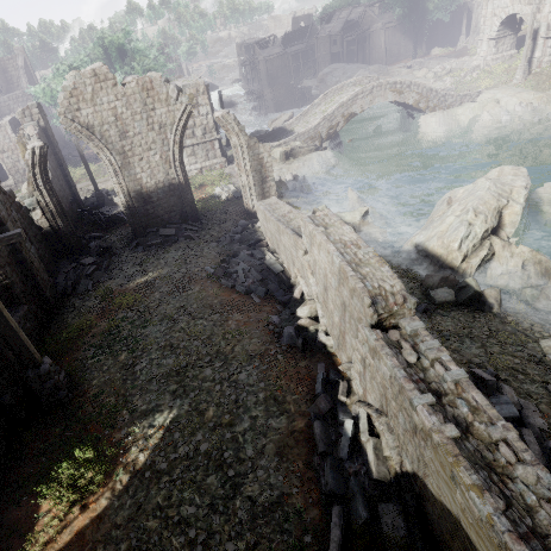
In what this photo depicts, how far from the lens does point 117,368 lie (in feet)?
34.7

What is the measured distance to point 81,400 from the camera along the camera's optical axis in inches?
380

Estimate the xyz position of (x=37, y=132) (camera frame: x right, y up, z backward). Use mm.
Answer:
(-14068, 8413, -21481)

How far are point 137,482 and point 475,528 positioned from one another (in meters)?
6.05

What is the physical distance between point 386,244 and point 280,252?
20.6 feet

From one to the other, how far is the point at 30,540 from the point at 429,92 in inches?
1502

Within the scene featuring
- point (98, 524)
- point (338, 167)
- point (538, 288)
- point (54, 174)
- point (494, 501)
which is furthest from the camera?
point (338, 167)

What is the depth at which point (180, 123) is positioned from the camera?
16.7 metres

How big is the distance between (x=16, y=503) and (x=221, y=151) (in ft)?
84.9

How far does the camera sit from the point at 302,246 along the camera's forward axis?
10.8 meters

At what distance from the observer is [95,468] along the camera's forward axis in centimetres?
778

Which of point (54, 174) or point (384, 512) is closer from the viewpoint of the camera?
point (384, 512)

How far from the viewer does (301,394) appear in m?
8.66

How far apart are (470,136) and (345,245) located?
28.1 m

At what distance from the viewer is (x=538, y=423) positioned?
24.8 feet

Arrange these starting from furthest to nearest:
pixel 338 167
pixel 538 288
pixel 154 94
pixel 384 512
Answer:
pixel 338 167 > pixel 154 94 > pixel 538 288 > pixel 384 512

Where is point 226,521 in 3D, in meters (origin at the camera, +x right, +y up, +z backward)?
(-0.87, -4.32, -6.53)

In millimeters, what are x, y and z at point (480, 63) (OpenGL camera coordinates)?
(19830, 20730, -39646)

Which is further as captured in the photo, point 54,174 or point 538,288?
point 54,174

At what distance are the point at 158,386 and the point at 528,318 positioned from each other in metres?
11.0

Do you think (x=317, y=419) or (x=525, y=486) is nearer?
(x=525, y=486)

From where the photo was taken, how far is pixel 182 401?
29.8 feet

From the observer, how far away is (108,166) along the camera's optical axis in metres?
16.6
